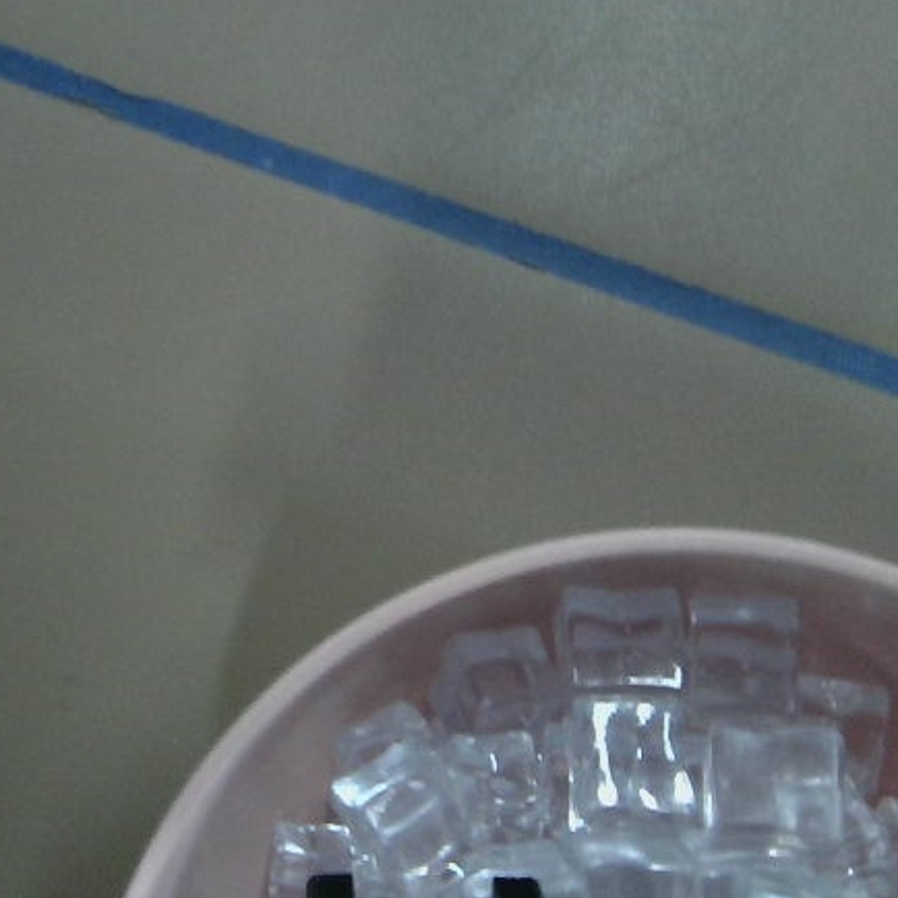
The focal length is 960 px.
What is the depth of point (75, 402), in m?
0.27
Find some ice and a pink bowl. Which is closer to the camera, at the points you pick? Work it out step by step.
Ice: at (617, 636), depth ≈ 19.6 cm
Pink bowl: at (880, 621), depth ≈ 17.4 cm
Compare the depths: 17.4 < 19.6
Answer: pink bowl
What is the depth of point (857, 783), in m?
0.20
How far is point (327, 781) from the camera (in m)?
0.21
